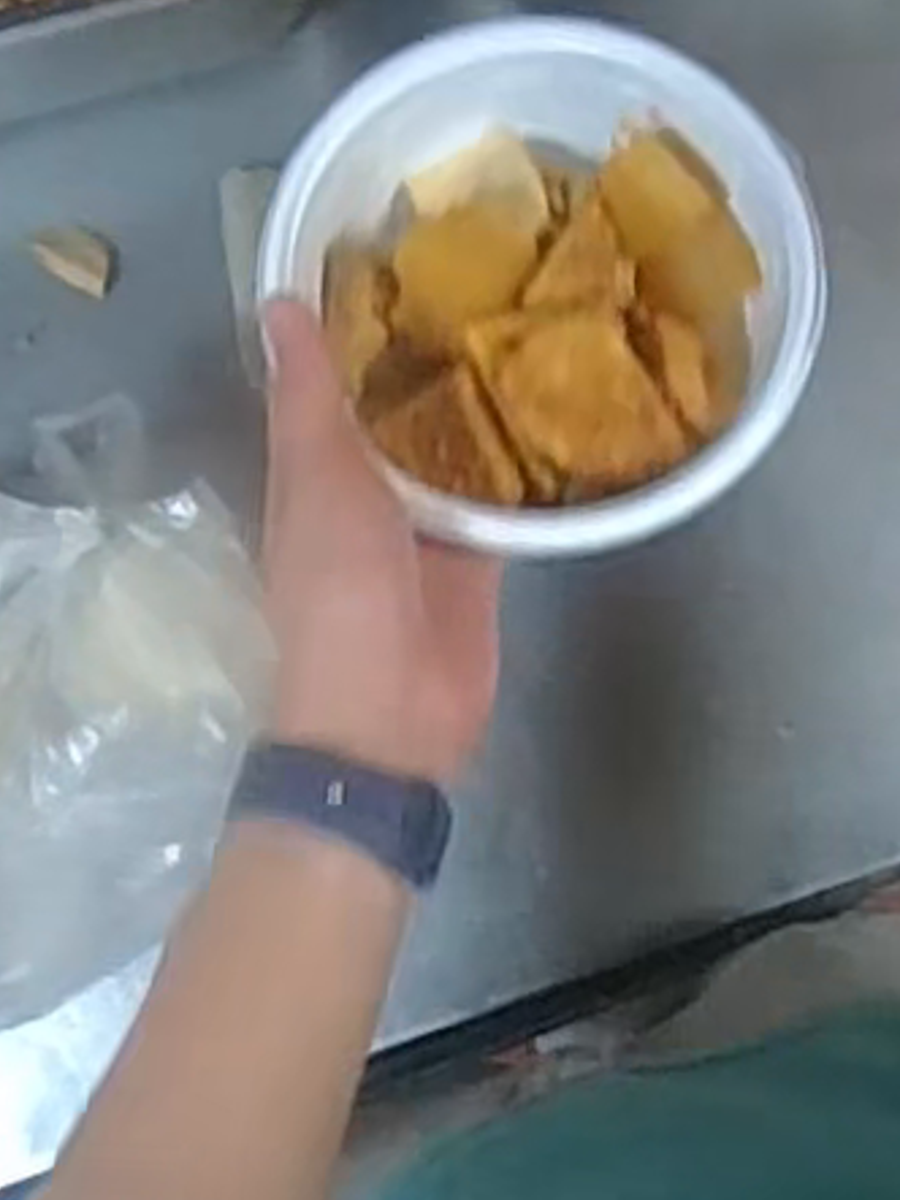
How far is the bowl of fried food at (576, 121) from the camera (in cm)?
54.4
